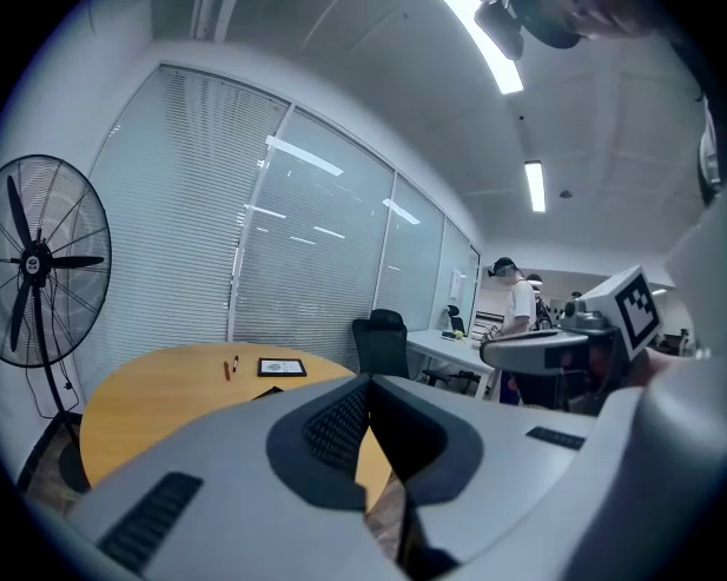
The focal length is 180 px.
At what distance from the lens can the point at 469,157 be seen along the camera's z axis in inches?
83.64

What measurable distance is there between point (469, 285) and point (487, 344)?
3.611m

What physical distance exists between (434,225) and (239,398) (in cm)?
235.6

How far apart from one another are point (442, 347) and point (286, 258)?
1.429 meters

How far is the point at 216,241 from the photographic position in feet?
2.542

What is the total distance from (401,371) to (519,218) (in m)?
4.162

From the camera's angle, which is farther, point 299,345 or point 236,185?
point 299,345

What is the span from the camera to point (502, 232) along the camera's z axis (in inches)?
129.09

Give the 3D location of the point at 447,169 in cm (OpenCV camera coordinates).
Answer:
(125.3, -183.0, 221.7)

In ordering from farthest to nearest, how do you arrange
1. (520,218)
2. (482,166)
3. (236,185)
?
(520,218) > (482,166) > (236,185)

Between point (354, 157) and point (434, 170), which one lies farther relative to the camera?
point (434, 170)

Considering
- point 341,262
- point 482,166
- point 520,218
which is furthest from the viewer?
point 520,218

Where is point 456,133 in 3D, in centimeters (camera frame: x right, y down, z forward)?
(126.8, -215.4, 178.7)

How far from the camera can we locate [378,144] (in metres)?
1.381

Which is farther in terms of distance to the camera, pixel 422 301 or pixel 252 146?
pixel 422 301

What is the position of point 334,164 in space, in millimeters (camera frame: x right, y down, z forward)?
(-220, -936, 1148)

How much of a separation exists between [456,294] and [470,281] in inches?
31.53

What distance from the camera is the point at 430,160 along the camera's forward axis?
1931 millimetres

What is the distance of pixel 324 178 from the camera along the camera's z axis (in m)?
1.125

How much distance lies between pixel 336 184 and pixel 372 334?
3.890 ft

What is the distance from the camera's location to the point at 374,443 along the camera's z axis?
0.404 metres

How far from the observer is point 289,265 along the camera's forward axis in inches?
42.00

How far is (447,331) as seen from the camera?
180.0cm
